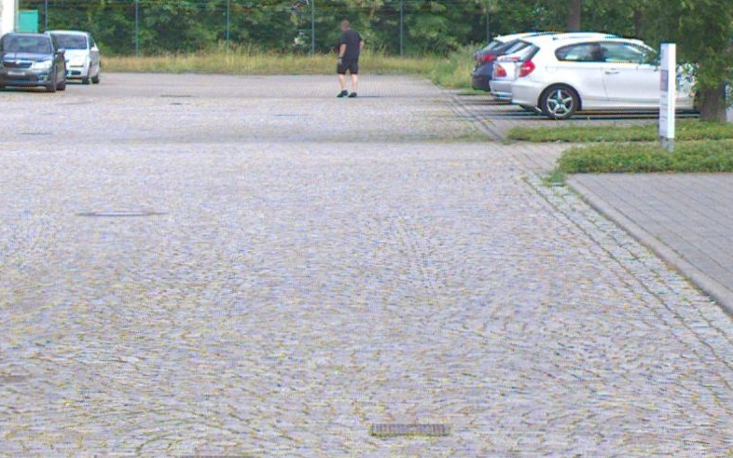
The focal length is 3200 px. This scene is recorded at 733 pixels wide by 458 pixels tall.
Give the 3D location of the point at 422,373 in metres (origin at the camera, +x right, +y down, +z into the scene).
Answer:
(0.26, 0.66, 14.76)

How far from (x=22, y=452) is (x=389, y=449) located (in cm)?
139

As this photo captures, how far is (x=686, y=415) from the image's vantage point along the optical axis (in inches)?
526

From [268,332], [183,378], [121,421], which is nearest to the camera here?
[121,421]

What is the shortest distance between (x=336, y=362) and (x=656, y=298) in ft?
14.8

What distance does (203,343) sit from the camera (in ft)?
52.8

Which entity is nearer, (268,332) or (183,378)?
(183,378)

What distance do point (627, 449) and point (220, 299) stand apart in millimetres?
6603

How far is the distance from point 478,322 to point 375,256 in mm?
4897

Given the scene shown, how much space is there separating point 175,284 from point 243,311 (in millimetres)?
1960

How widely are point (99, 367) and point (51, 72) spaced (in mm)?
63321

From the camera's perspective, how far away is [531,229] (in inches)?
1023

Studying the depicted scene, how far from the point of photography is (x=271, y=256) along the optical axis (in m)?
22.5

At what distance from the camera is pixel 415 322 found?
17.5 metres

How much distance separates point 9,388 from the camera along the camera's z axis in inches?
561

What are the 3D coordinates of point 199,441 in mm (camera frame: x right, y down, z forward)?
(-640, 808, 12303)

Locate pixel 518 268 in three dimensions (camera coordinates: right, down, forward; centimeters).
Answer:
(102, 26, 2153)

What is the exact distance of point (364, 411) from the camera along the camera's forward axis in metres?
13.4

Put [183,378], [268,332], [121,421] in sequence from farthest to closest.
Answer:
[268,332] → [183,378] → [121,421]

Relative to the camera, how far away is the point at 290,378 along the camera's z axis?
14.5m

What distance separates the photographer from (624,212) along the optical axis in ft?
91.9
